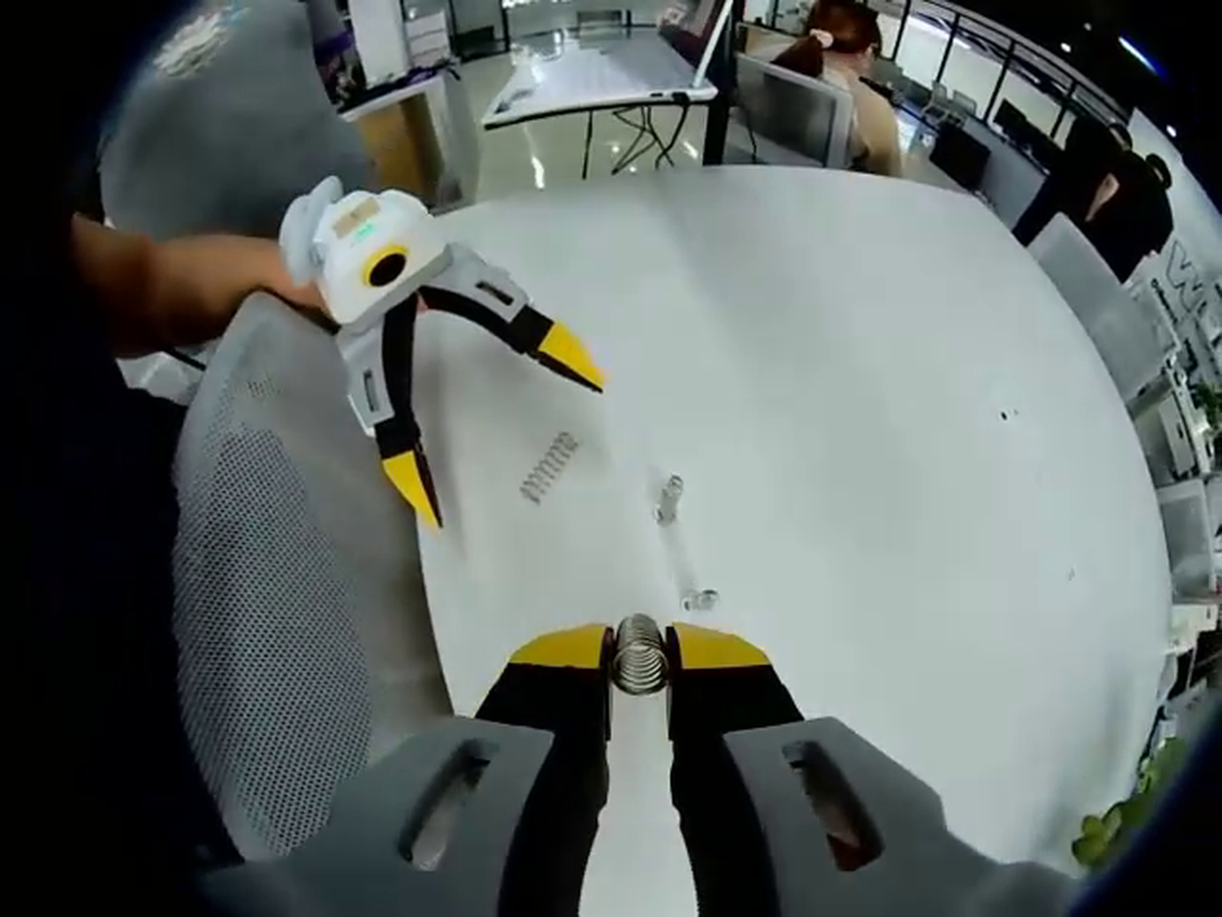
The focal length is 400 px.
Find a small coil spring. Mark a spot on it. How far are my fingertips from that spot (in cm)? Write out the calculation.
Where the fingertips would meet: at (638, 635), depth ≈ 12.5 cm
Small coil spring: at (545, 472), depth ≈ 28.9 cm
Forward = object depth - fingertip depth = 28.9 - 12.5 = 16.4 cm
Right of the fingertips ≈ -6.3 cm
Down from the fingertips ≈ -4.6 cm
Total distance = √(forward² + right² + down²) = √(16.4² + (-6.3)² + (-4.6)²) = 18.2 cm
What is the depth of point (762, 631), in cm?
23.9
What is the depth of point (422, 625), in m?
0.255
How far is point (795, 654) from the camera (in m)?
0.230
